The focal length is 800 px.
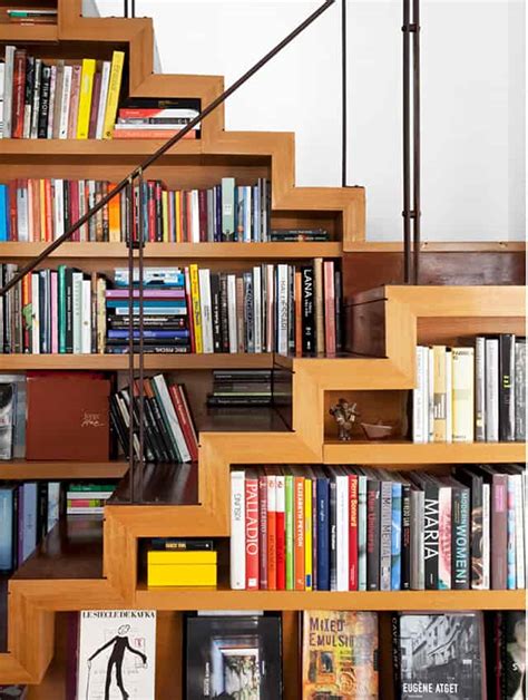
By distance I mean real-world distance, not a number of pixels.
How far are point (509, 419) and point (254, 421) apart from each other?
0.67 metres

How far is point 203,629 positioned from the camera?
2.05 metres

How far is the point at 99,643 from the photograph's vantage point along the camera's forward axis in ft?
6.61

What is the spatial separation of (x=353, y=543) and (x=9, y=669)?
2.93ft

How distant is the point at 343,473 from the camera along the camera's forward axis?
6.65ft

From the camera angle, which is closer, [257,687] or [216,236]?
[257,687]

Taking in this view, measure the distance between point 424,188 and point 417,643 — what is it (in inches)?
71.2

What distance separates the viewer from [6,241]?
2750 mm

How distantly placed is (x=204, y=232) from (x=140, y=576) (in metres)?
1.25

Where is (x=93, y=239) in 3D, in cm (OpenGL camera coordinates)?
(-60, 39, -278)

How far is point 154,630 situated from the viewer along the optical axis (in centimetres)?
202

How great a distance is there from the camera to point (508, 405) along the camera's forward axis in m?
1.99

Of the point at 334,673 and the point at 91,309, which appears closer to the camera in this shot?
the point at 334,673

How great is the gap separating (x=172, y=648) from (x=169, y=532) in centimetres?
44

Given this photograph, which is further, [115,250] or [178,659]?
[115,250]

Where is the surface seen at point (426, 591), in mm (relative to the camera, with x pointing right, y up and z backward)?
(399, -594, -1958)

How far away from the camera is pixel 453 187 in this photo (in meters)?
3.16

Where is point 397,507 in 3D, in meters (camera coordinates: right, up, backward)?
(0.33, -0.39, -1.96)

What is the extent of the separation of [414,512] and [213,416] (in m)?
0.72

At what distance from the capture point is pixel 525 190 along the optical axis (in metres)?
3.08

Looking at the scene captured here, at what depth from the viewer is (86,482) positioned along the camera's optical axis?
2832mm
